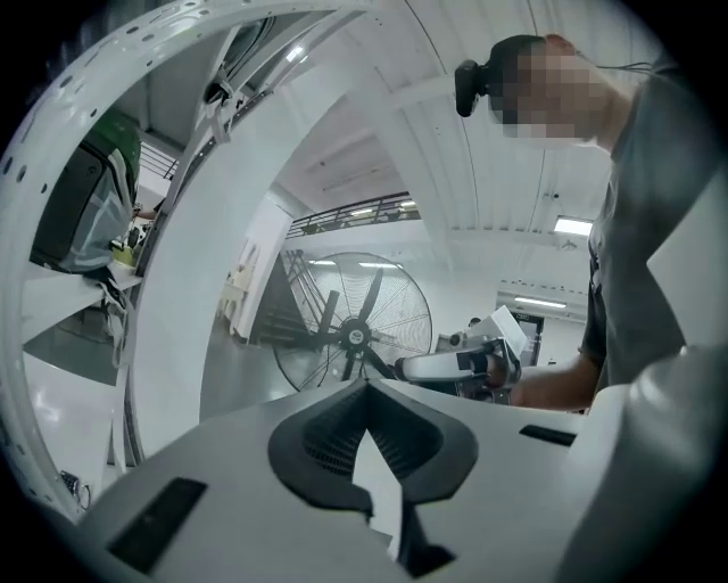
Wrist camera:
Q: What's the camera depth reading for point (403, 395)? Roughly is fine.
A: It's roughly 80 mm from the lens.
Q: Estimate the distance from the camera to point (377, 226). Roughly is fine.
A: The depth is 3323 mm.
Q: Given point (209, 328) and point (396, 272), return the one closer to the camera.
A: The nearer one is point (209, 328).
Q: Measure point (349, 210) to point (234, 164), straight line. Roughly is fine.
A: Estimated: 3989 mm.
